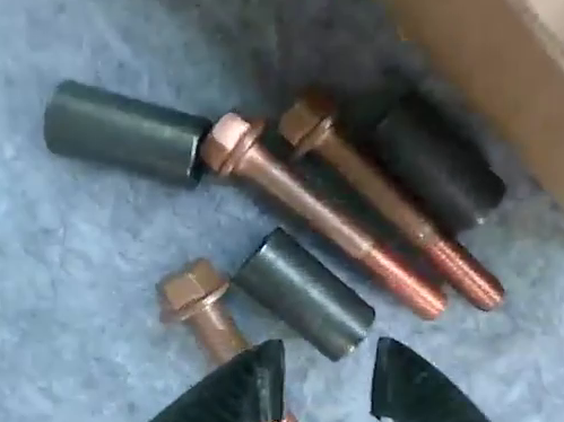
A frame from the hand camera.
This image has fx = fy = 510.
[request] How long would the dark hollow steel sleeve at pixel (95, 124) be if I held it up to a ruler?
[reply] 3.7 centimeters
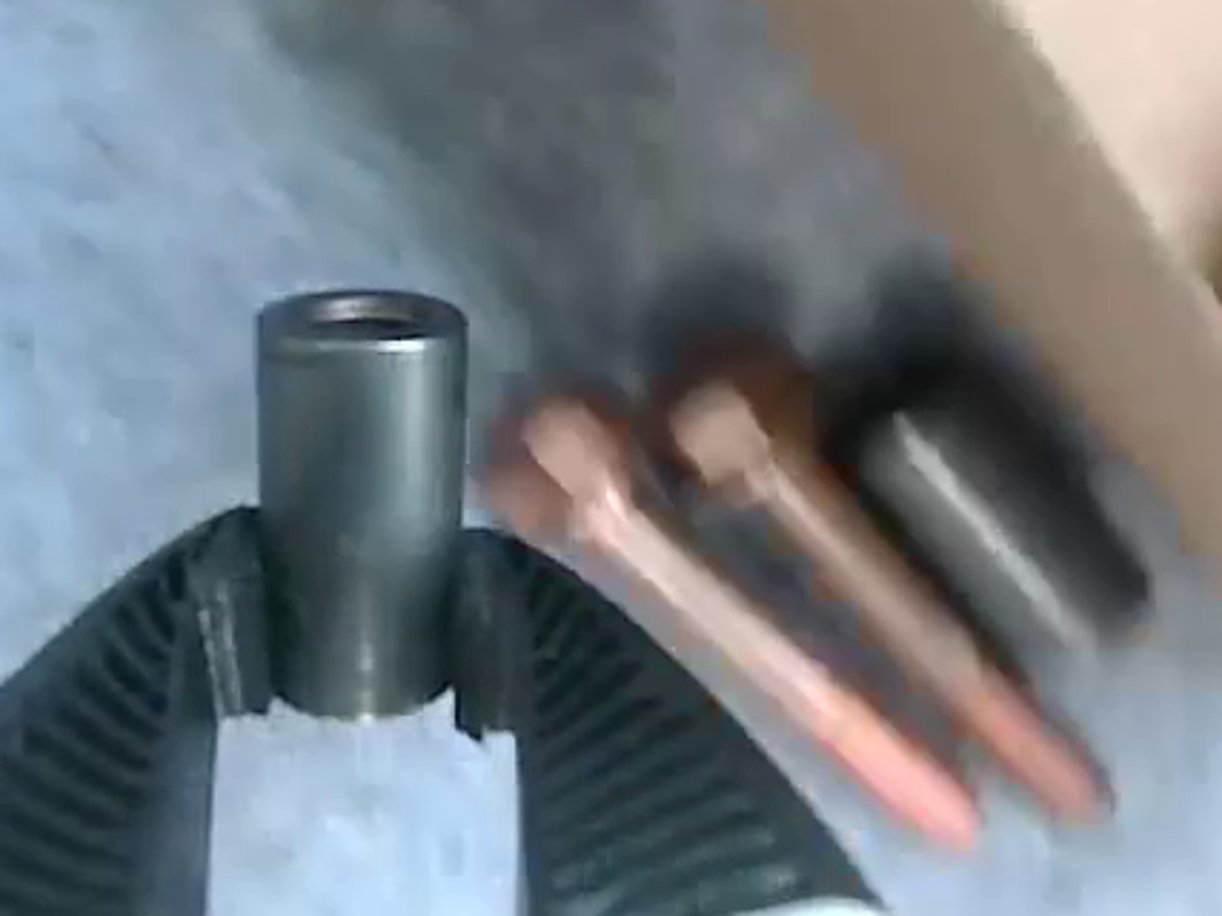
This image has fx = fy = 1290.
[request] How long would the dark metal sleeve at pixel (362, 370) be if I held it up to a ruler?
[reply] 3.8 centimeters
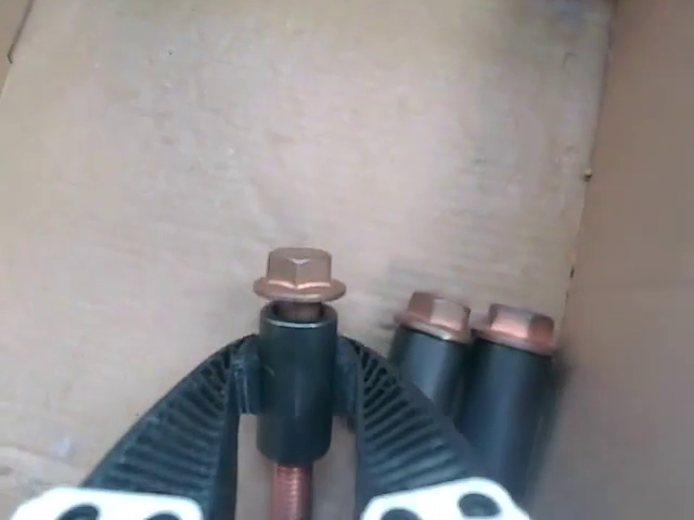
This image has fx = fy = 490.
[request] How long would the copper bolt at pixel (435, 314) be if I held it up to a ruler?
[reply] 1.7 centimeters
